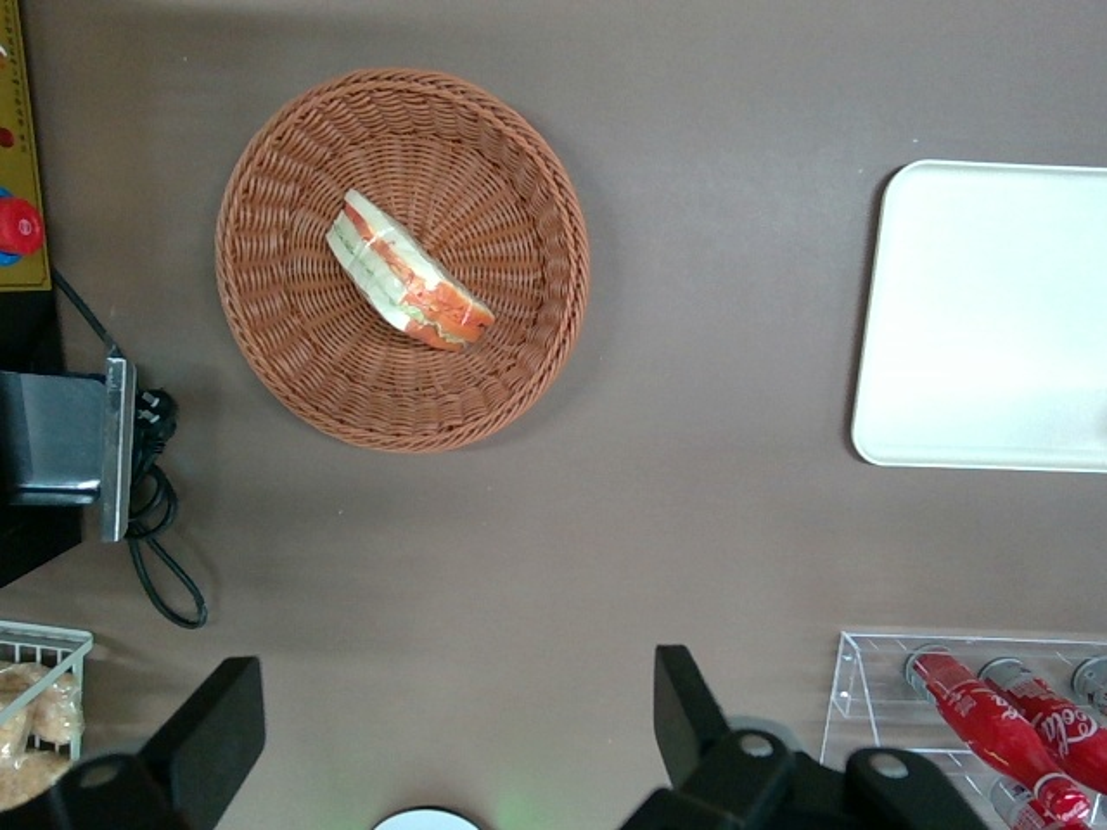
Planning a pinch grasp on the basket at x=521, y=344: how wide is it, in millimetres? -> 294 mm
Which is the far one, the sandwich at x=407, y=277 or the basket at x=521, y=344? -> the basket
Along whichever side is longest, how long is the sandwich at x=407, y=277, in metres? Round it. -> 0.14 m
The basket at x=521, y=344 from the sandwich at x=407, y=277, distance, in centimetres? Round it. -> 12 cm
